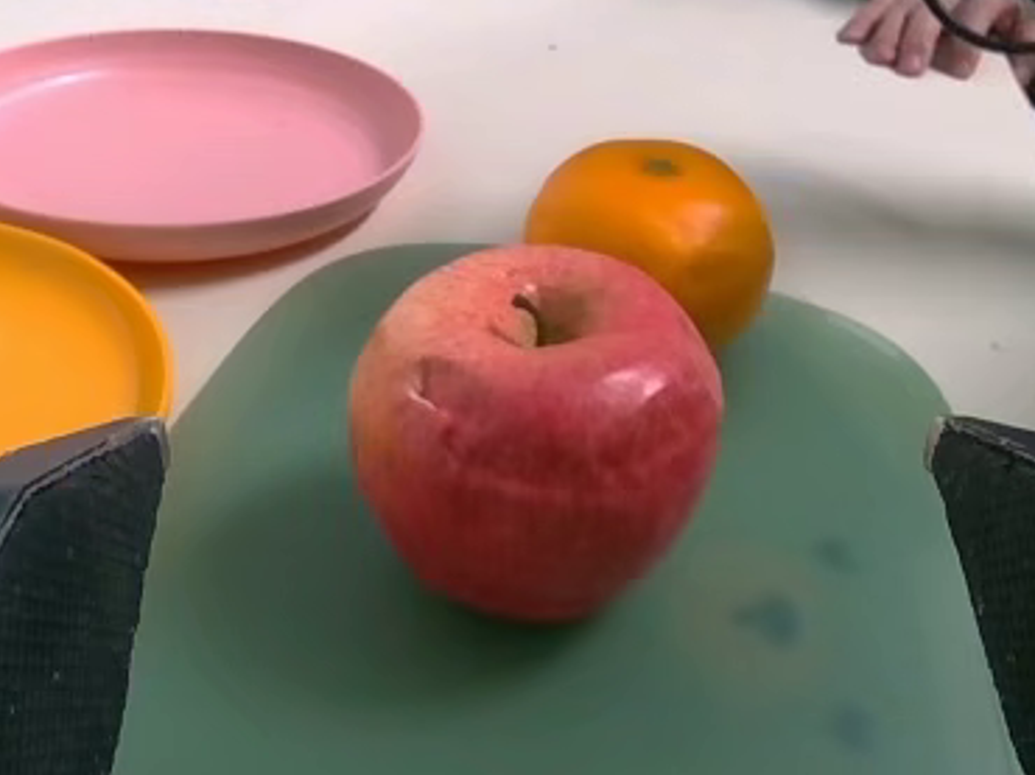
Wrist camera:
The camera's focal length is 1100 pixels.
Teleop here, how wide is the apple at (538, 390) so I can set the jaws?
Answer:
7.2 centimeters
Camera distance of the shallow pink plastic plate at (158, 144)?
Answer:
43.7 centimeters
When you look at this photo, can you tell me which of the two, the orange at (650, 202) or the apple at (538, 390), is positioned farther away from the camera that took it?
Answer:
the orange
